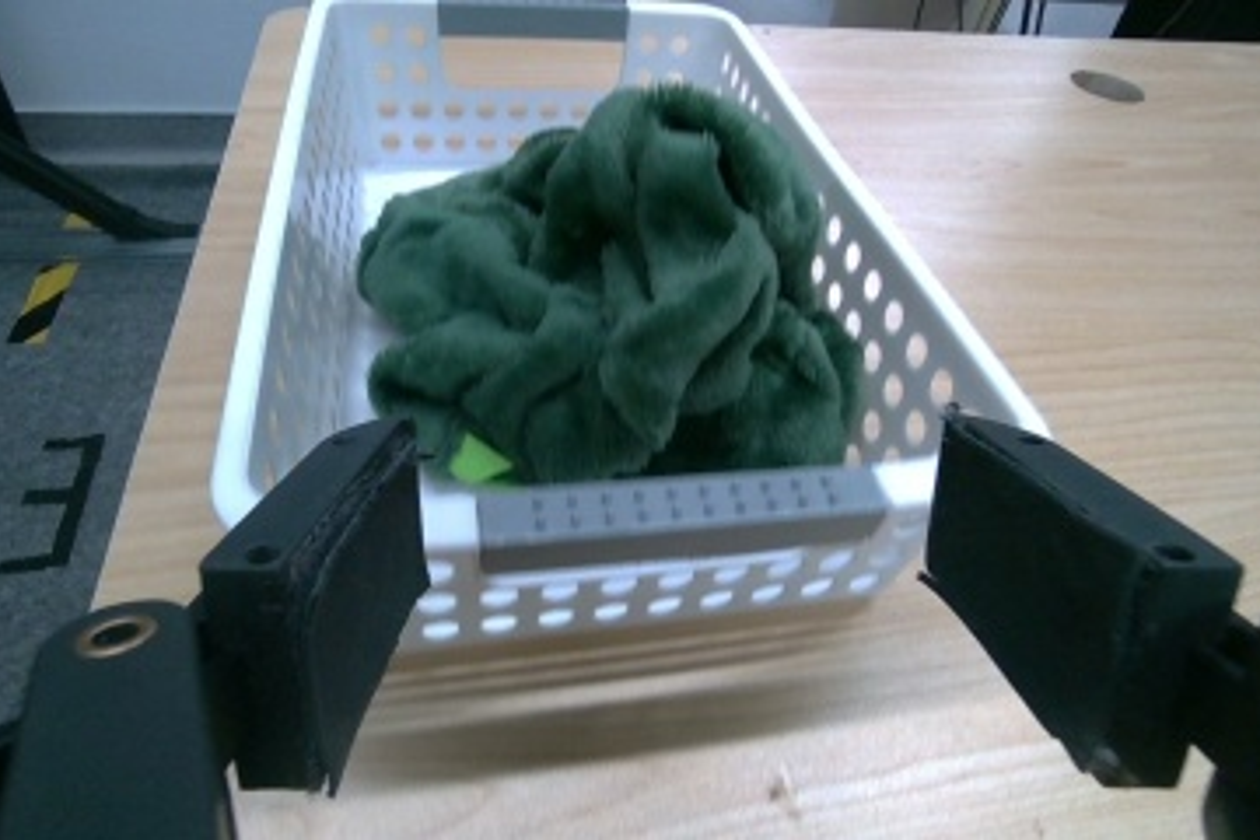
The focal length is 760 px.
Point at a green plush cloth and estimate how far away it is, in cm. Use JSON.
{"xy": [621, 348], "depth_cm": 19.1}
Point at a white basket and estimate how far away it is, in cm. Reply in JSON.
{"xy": [558, 558], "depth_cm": 14.2}
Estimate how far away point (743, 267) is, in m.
0.189
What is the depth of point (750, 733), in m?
0.192
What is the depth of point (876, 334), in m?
0.221
